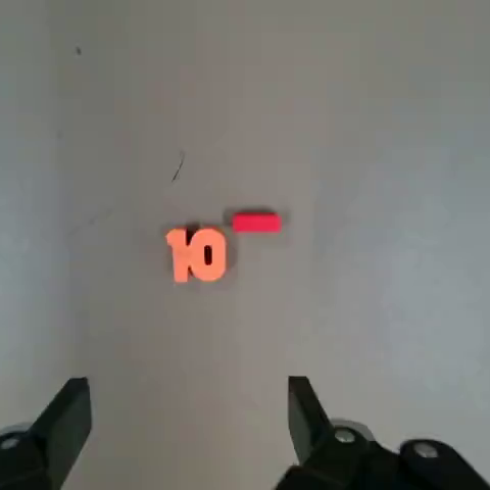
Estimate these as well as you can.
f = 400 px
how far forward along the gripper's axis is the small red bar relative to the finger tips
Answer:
11.5 cm
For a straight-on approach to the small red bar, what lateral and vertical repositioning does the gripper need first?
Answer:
Right 3.7 cm, then up 5.8 cm
